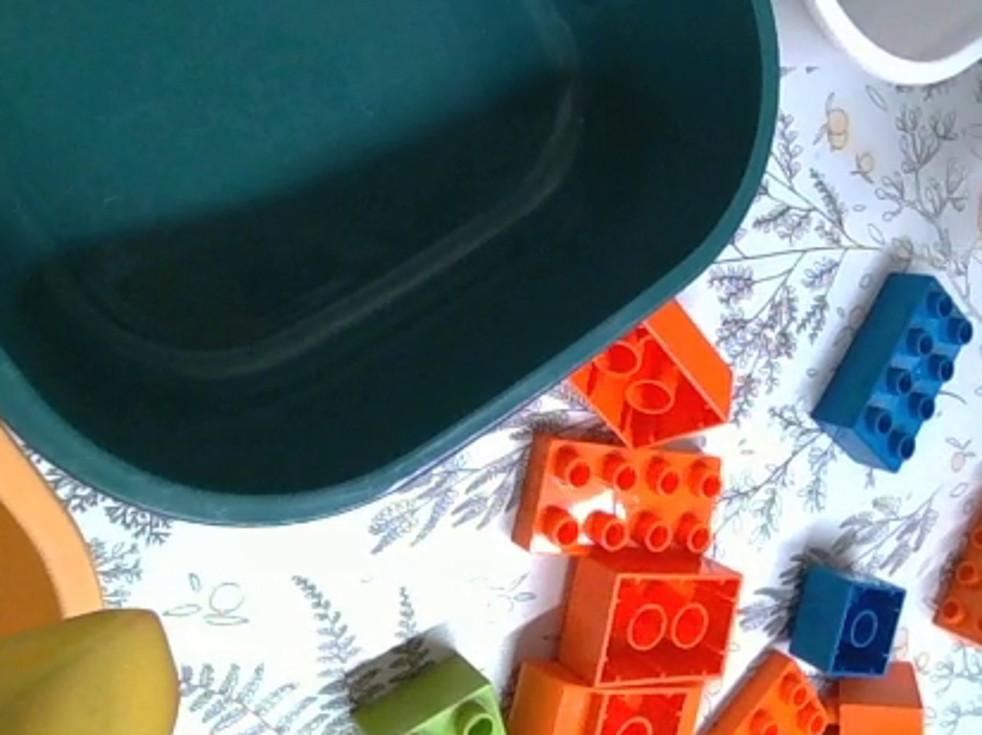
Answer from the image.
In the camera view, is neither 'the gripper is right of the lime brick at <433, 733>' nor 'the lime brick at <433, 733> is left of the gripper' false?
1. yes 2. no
1
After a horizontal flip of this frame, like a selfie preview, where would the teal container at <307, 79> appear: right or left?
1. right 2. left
1
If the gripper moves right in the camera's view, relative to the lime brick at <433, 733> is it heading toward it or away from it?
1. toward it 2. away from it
2
